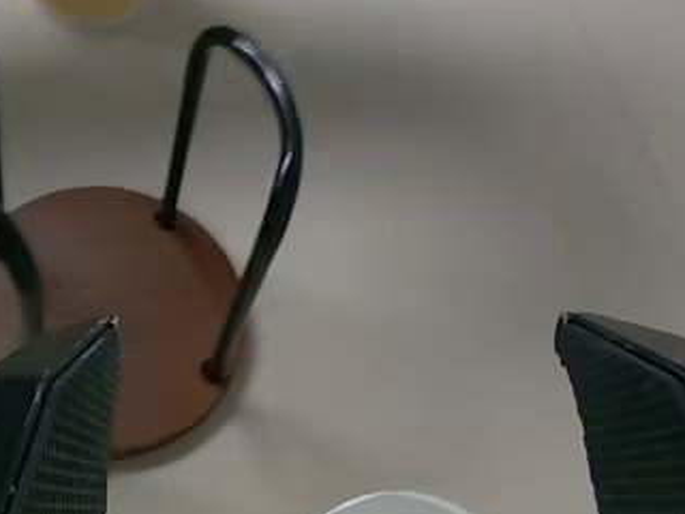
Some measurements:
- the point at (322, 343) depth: 13.1 inches
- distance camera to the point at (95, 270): 12.1 inches
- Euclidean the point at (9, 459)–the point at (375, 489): 10.2 inches
